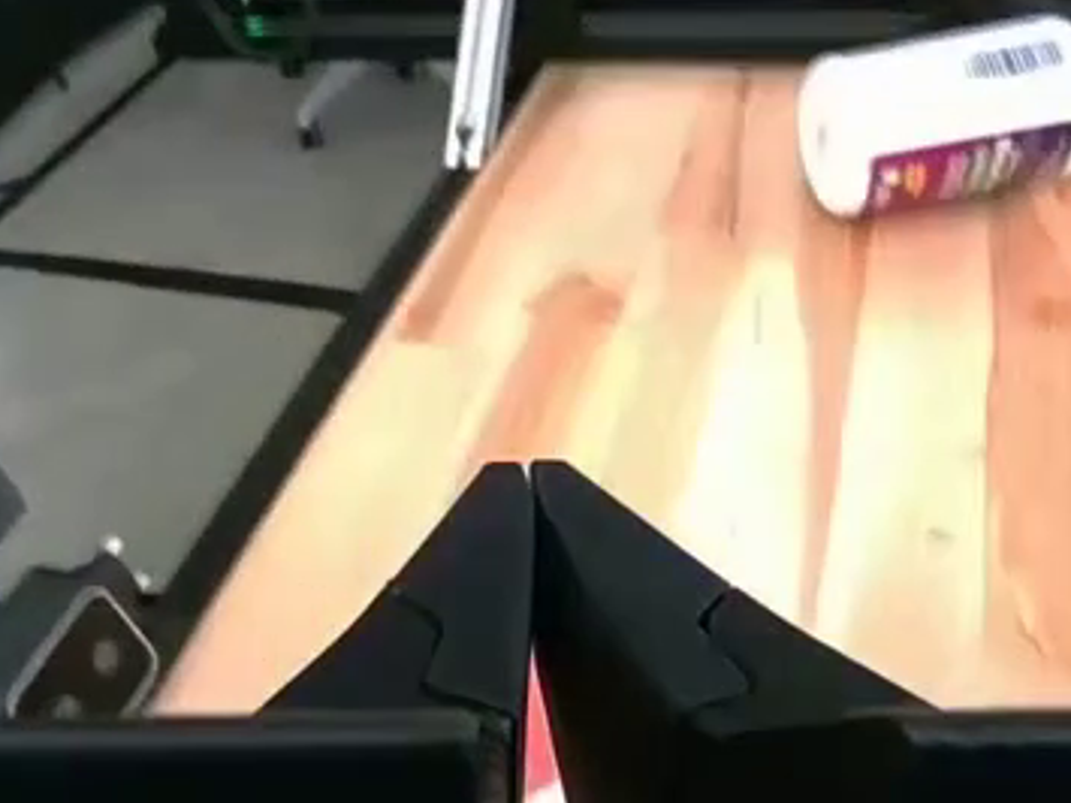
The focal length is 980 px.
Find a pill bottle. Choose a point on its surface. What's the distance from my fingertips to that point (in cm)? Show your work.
Where the fingertips would meet: pixel (545, 519), depth ≈ 10.9 cm
Pill bottle: pixel (991, 110), depth ≈ 37.4 cm
Ahead = object depth - fingertip depth = 37.4 - 10.9 = 26.5 cm
Right of the fingertips ≈ 19.8 cm
Down from the fingertips ≈ -11.2 cm
Total distance = sqrt(ahead^2 + right^2 + down^2) = sqrt(26.5^2 + 19.8^2 + (-11.2)^2) = 34.9 cm
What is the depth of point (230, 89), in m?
2.650
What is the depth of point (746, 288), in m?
0.400
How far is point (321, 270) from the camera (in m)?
1.955
